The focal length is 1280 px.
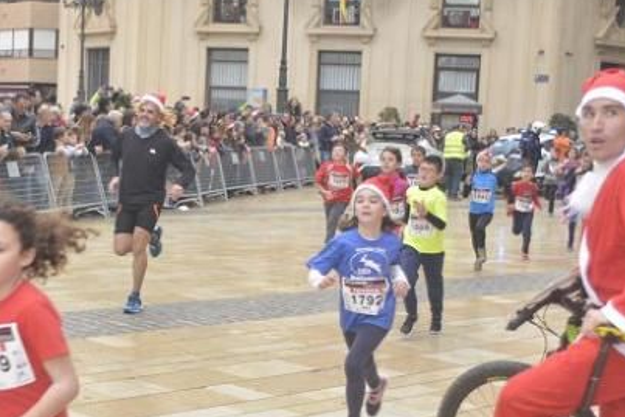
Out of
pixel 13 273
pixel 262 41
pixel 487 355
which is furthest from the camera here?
pixel 262 41

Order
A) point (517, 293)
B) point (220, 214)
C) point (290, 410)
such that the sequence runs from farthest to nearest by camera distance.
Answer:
point (220, 214)
point (517, 293)
point (290, 410)

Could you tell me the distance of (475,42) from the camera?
44500 mm

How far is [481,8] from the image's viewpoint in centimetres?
4440

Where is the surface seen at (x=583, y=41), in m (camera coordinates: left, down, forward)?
(-8.95, -5.51, 44.89)

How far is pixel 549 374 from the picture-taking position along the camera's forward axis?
452 cm

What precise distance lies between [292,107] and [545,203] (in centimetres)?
930

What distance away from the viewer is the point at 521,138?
3246 centimetres

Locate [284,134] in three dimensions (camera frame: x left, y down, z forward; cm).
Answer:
(72, -183, 3213)

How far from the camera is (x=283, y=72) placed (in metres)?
35.0

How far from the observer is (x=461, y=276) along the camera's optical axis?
15351 millimetres

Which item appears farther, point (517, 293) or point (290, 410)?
point (517, 293)

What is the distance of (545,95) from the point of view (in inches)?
1729

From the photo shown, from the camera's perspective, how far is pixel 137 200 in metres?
11.0

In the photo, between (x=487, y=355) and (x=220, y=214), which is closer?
(x=487, y=355)

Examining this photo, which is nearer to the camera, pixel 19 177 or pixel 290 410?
pixel 290 410

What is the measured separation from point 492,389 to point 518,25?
1549 inches

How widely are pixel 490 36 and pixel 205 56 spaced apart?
9771 millimetres

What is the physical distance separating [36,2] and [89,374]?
168 ft

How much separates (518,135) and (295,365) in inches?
1005

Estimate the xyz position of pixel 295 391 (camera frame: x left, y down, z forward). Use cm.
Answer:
(11, 118, 824)

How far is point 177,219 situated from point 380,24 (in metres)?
25.1

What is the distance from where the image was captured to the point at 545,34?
43.8 metres
